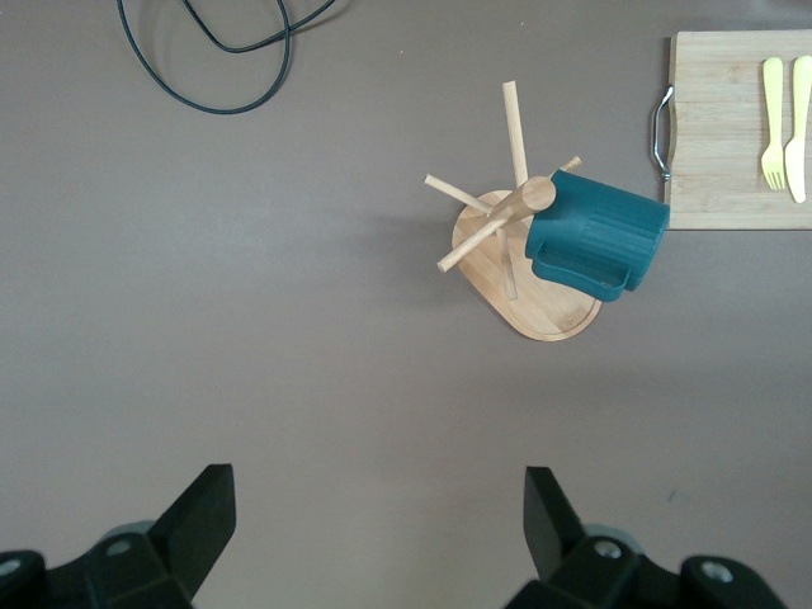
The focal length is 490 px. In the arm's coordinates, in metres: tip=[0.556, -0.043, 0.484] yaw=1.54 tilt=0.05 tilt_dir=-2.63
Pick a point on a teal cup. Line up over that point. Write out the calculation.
Teal cup: pixel (596, 235)
Where the gripper would land: (412, 339)
Error right in the image ≈ 0.149 m
Error up in the image ≈ 0.107 m
Image right, in the arm's axes = (cos(yaw), sin(yaw)) = (cos(1.54), sin(1.54)) = (0.031, 1.000)
Image up, in the arm's axes = (-sin(yaw), cos(yaw)) = (-1.000, 0.031)
Move = error right * image right + error up * image up = 0.149 * (0.031, 1.000) + 0.107 * (-1.000, 0.031) = (-0.102, 0.152) m
Target = tip + move = (0.556, -0.043) + (-0.102, 0.152) = (0.454, 0.109) m
Length of the move = sqrt((-0.102)^2 + 0.152^2) = 0.183 m
Lined up to begin with (within 0.02 m)? 0.183 >= 0.02, so no
